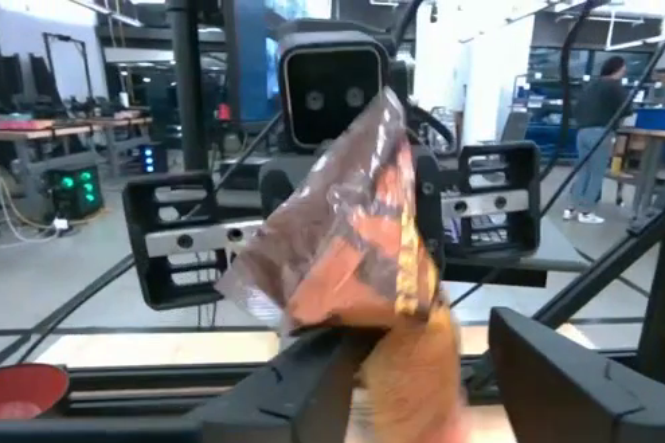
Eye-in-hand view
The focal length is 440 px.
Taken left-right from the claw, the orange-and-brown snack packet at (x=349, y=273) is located 0.016 m to the left.
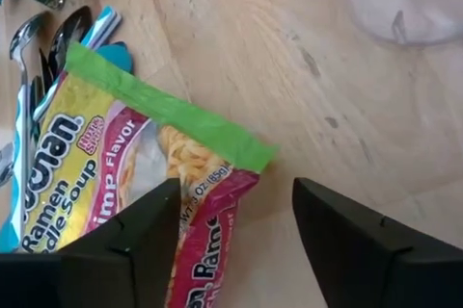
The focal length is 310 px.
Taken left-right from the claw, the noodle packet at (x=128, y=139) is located 0.045 m to the left.
